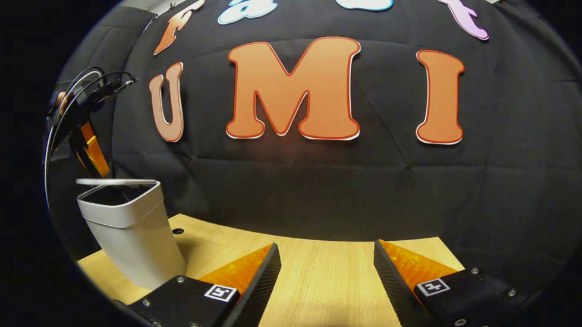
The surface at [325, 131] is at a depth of 44.4 centimetres.
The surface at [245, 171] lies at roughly 54.2 centimetres from the camera.
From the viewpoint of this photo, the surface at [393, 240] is 51.8 centimetres away.
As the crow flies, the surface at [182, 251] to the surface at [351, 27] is 86.8 centimetres.
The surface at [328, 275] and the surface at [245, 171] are 39.6 centimetres apart.
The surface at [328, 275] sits 40.3 centimetres from the camera.
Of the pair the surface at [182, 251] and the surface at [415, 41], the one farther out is the surface at [182, 251].
